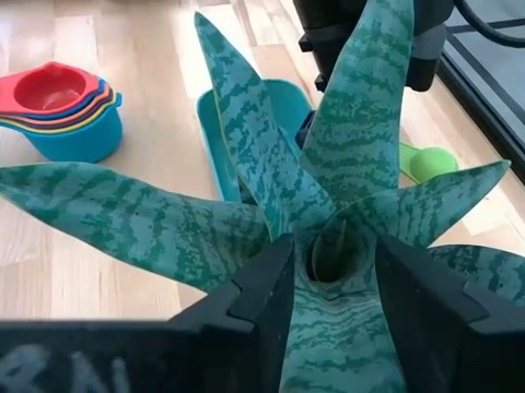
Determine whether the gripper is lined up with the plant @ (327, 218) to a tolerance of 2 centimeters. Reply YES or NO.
YES
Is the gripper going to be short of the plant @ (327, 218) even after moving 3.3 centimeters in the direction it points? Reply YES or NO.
YES
